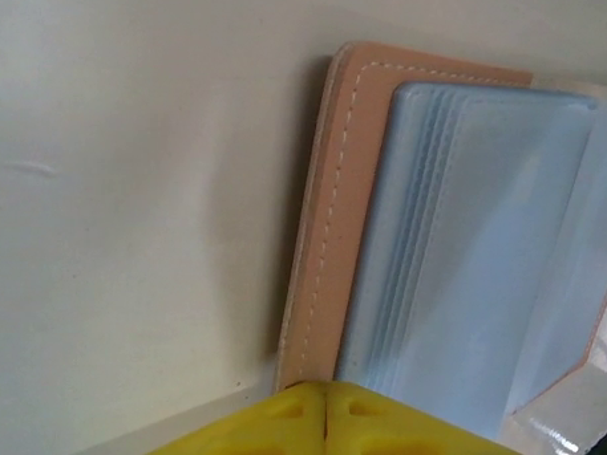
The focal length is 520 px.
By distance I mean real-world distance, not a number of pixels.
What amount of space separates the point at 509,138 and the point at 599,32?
60mm

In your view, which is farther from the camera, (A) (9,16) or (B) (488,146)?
(B) (488,146)

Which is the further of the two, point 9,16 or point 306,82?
point 306,82

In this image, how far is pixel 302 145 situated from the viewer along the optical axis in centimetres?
7.9

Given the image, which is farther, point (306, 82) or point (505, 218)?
point (505, 218)

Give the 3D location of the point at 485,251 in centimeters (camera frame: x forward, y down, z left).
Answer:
(10.5, 0.5, -3.7)

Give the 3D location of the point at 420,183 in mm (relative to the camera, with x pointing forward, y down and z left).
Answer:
(84, -7, -19)

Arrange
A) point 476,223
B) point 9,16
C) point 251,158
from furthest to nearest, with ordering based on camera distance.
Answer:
1. point 476,223
2. point 251,158
3. point 9,16

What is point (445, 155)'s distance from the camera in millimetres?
85

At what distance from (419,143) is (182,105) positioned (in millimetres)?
37

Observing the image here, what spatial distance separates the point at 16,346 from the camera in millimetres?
62

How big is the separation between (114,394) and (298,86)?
0.05 metres

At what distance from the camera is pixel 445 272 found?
98 millimetres

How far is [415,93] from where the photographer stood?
0.253ft

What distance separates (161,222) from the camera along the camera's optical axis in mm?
68

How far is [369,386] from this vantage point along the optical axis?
9.7 cm

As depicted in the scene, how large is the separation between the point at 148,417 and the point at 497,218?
0.07m

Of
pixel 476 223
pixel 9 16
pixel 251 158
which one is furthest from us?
pixel 476 223

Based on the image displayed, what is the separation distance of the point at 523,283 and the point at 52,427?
4.00 inches

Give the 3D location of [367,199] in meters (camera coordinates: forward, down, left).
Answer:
(0.082, -0.004, -0.010)

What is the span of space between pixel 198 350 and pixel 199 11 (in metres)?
0.05

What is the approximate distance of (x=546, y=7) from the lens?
0.356 ft

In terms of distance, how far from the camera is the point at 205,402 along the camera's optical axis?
8.6 cm
